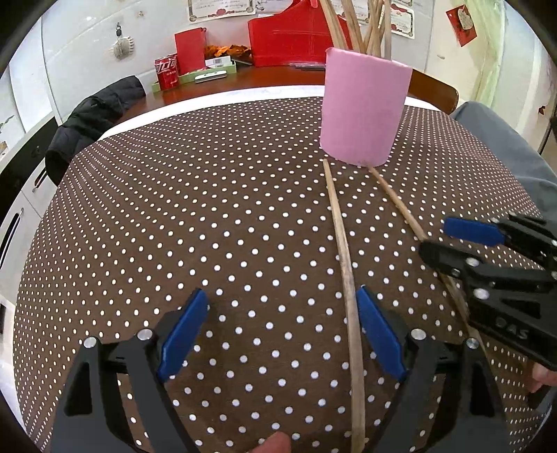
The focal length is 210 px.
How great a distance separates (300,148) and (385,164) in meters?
0.092

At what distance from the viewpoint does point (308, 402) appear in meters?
0.082

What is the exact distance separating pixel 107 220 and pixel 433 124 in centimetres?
51.0

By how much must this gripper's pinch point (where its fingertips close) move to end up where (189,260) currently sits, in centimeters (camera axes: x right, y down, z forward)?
(-5.9, -1.7, 0.0)

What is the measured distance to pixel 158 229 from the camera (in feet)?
0.475

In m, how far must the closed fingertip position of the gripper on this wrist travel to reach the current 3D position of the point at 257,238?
0.037

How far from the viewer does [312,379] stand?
0.294 ft

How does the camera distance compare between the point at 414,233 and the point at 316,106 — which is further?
the point at 316,106

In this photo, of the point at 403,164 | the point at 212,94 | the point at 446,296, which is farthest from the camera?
the point at 212,94

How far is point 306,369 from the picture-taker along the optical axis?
0.304 ft

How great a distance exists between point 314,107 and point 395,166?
172 millimetres

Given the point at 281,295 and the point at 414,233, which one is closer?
the point at 281,295

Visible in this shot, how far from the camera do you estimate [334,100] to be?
16.1cm

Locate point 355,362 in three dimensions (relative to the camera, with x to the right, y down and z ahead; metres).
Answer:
(0.039, 0.066, 0.091)

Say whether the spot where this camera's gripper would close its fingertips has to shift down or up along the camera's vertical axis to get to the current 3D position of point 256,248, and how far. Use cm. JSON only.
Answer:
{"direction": "up", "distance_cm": 2.5}

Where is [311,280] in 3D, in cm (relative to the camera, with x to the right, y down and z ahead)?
(1.9, 2.8, 12.4)

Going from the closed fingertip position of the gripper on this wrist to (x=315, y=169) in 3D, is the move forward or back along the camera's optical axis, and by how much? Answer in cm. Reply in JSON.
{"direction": "forward", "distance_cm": 5.7}

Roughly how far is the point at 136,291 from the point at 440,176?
0.306 metres

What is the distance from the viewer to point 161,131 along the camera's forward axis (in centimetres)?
25.7

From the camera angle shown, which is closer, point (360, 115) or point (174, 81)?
point (360, 115)

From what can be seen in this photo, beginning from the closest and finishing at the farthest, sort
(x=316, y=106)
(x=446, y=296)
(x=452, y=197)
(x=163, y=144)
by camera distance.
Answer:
(x=446, y=296)
(x=452, y=197)
(x=163, y=144)
(x=316, y=106)

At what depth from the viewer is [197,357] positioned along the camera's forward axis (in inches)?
3.82

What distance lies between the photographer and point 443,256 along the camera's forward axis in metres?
0.098

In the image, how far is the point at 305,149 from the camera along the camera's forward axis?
0.208m

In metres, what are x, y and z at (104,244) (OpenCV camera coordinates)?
(-0.148, 0.009, 0.135)

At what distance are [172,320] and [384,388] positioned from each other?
0.373ft

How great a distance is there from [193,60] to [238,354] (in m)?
0.888
